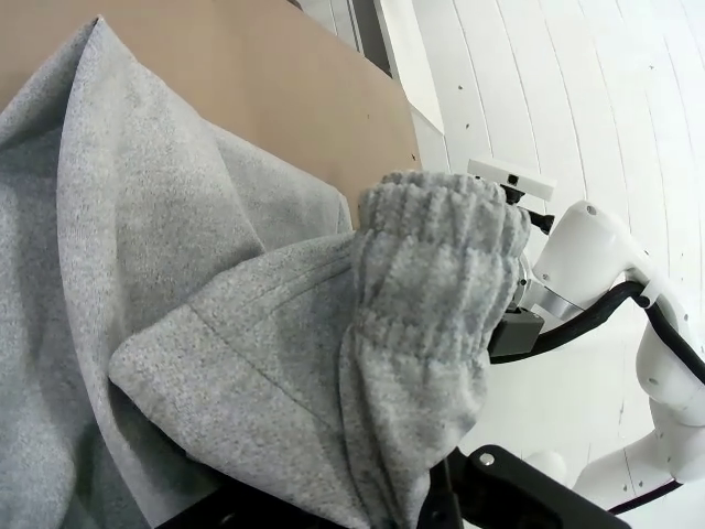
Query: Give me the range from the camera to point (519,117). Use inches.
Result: 57.5in
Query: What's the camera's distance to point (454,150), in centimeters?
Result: 157.6cm
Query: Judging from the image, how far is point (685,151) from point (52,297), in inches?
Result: 78.8in
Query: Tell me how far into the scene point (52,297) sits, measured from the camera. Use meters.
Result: 0.111m
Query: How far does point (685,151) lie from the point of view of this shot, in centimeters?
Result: 123.6cm
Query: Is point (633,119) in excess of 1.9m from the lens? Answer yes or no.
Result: No
